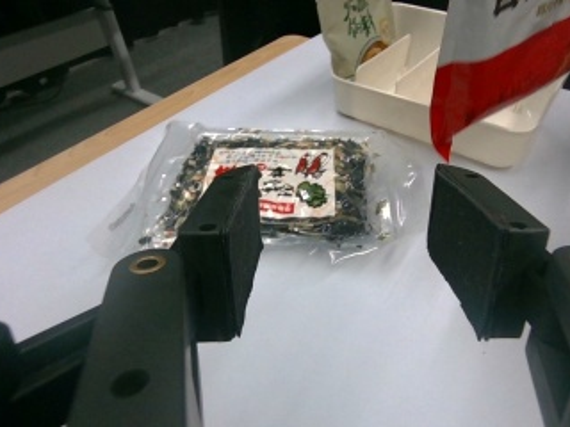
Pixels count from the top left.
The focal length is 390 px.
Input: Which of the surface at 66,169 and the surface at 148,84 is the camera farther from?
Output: the surface at 148,84
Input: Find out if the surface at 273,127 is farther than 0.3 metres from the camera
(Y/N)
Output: Y
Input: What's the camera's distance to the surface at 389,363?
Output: approximately 0.245 metres
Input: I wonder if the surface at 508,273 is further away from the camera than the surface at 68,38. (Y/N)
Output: N
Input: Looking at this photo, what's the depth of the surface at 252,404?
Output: approximately 0.235 metres
